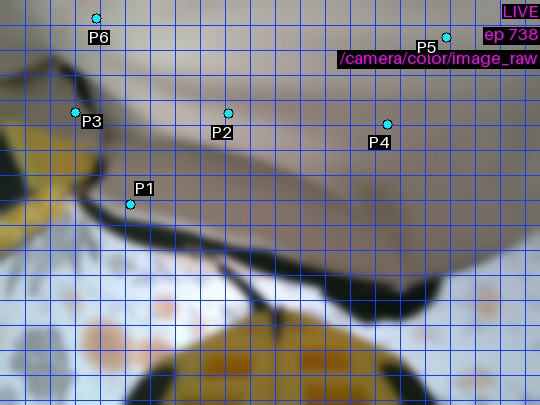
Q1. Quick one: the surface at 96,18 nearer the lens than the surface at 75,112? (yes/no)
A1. Yes.

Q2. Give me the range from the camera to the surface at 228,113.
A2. It's roughly 16 centimeters from the lens.

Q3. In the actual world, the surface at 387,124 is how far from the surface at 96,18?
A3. Close to 15 centimeters.

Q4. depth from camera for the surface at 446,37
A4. Depth: 14 centimeters.

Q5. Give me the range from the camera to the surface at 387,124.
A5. That's 15 centimeters.

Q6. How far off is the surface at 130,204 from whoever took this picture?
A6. Roughly 14 centimeters.

